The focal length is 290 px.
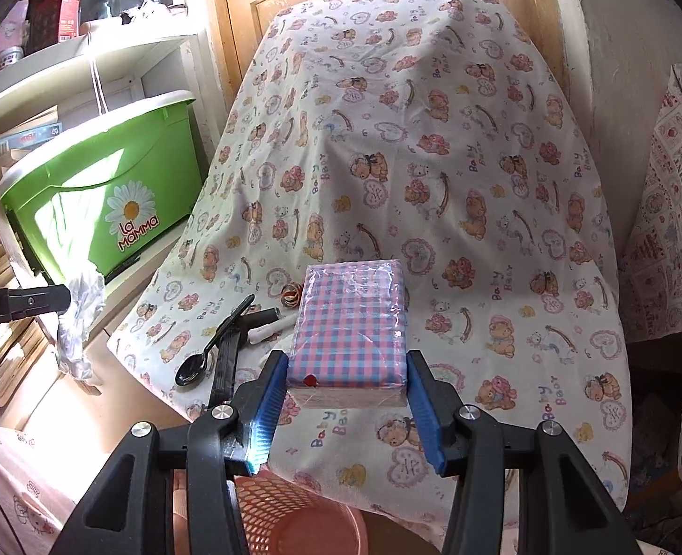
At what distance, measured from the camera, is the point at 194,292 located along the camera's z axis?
34.8cm

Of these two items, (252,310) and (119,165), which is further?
(119,165)

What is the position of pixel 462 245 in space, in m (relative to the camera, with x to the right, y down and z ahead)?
(0.115, -0.030, 0.254)

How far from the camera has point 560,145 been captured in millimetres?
248

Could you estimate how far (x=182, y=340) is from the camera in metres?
0.28

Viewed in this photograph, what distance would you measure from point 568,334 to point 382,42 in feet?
1.34

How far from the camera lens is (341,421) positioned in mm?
178

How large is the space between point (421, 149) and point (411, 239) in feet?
0.29

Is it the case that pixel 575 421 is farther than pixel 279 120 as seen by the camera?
No

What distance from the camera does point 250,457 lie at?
0.205 ft

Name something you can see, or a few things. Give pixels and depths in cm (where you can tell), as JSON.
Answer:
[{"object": "white tube", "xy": [272, 330], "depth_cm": 26.4}, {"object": "black spoon", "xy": [197, 365], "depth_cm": 23.4}, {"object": "bear-print cloth", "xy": [440, 201], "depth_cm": 24.9}, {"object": "plastic-wrapped pink-and-blue checked tissue pack", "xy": [354, 328], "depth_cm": 11.9}, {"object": "pink mesh basket", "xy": [300, 525]}]

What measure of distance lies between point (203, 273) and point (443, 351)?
12.11 inches

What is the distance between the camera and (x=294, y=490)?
1.229 ft

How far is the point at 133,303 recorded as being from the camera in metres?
0.41

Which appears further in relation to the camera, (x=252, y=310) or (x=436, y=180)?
(x=252, y=310)

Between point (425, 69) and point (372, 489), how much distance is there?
0.40 m

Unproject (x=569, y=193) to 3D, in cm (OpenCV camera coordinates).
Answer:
(27.7, -10.3, 25.8)

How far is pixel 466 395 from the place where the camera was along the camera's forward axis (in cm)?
18.2
